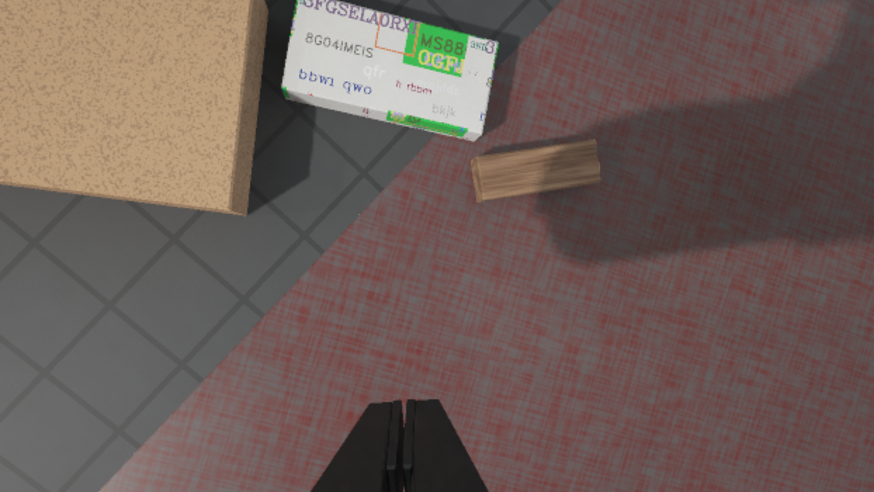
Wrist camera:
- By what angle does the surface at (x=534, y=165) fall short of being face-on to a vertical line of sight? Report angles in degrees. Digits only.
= 0
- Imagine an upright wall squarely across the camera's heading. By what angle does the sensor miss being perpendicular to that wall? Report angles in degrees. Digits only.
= 8
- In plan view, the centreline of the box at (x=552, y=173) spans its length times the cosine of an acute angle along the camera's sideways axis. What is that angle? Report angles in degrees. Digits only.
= 10
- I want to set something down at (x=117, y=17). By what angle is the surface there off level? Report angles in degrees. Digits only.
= 0
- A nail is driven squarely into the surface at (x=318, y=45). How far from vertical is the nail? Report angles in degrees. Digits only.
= 0
